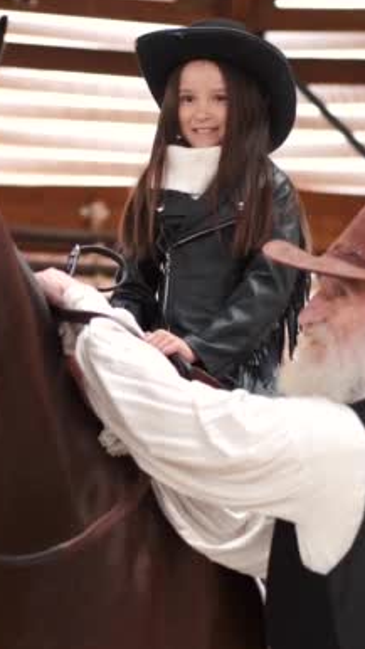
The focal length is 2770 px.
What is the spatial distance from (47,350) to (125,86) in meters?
17.8

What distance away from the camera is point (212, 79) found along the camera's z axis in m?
6.28

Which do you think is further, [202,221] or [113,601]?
[202,221]

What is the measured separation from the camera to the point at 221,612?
555cm

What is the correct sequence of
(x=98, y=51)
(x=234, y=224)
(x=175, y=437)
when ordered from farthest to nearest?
(x=98, y=51), (x=234, y=224), (x=175, y=437)

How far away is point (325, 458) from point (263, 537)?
0.57m

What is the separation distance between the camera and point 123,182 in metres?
23.2

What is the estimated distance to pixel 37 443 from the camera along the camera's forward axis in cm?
513

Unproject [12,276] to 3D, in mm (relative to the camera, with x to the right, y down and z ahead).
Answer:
(-313, -88, 5096)

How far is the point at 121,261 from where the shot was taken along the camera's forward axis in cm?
625

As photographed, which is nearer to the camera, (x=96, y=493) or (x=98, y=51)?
(x=96, y=493)

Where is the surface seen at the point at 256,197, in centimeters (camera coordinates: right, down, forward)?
(16, -28, 607)

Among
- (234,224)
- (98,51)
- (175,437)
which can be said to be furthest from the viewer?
(98,51)

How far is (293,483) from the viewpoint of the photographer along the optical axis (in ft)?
15.9

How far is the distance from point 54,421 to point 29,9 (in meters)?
15.5

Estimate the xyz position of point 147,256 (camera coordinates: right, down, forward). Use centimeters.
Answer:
(-8, -16, 646)

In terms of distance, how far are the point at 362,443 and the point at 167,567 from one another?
0.72m

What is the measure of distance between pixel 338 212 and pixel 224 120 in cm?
1663

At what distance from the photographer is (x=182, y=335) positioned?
6.24m

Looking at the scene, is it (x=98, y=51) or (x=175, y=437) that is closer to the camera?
(x=175, y=437)

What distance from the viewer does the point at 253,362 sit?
20.4 feet

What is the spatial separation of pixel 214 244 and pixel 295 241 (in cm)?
19

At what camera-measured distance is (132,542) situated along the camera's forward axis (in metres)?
5.31
